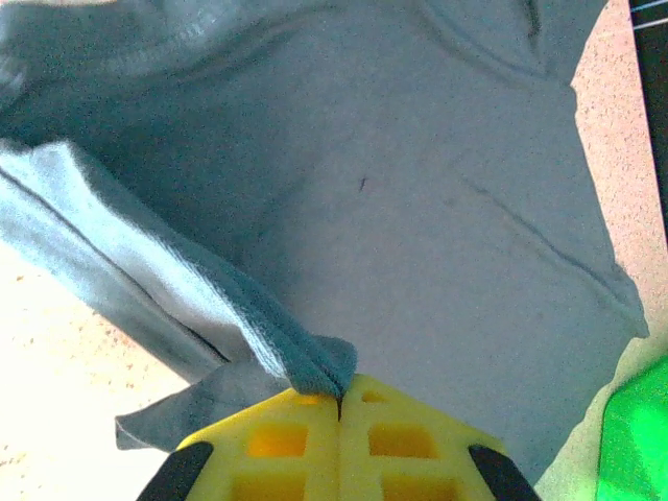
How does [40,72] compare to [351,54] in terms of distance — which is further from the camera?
[351,54]

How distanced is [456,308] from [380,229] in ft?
0.392

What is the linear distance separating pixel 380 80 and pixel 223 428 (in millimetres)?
271

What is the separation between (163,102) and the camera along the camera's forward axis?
0.225 m

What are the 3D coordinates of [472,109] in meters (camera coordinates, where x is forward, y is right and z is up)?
(0.333, 0.114, 0.116)

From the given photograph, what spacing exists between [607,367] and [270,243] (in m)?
0.517

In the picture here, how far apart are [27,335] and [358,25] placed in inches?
10.76

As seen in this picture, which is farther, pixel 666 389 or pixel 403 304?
pixel 666 389

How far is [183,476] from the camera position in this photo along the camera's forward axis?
0.055 m

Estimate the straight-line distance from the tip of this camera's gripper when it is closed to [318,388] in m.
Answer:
0.014

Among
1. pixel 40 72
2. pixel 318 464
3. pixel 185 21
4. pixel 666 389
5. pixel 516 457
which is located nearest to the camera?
pixel 318 464

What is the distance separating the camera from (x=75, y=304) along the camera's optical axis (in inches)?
8.83

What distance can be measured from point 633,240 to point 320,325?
1.434 feet

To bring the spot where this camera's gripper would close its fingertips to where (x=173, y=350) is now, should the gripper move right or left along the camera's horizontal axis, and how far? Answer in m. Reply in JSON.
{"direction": "left", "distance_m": 0.093}

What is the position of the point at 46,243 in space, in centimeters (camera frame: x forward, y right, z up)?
(19.3, -13.8, 0.3)

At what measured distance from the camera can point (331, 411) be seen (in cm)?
7.3

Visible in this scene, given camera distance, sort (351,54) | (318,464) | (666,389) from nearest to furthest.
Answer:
1. (318,464)
2. (351,54)
3. (666,389)

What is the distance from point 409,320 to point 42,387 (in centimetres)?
25.9

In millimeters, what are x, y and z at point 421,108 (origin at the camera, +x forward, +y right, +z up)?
(309, 66, 108)

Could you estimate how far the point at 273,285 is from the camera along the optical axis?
0.918 ft

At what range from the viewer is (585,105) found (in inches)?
15.86

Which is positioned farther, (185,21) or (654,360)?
(654,360)

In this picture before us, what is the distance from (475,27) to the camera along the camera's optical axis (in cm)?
31.8

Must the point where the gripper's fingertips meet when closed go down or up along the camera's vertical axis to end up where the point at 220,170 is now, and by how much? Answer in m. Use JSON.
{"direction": "up", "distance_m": 0.083}

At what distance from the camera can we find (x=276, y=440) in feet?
0.235

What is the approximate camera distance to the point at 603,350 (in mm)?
524

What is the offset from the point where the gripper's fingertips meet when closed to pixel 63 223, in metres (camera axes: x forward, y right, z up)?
(0.090, -0.125, 0.046)
